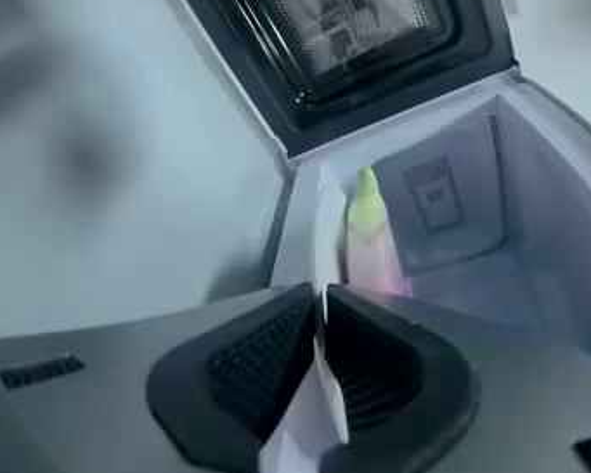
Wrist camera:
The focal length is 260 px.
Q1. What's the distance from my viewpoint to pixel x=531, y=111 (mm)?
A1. 131 millimeters

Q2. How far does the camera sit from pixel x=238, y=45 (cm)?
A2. 18.8 centimeters

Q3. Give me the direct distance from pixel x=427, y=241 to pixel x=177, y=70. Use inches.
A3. 14.9 inches

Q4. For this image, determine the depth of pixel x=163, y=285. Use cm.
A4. 15.1 centimeters

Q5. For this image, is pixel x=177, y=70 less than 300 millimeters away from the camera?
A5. yes

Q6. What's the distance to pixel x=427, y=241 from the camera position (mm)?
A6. 369 millimeters

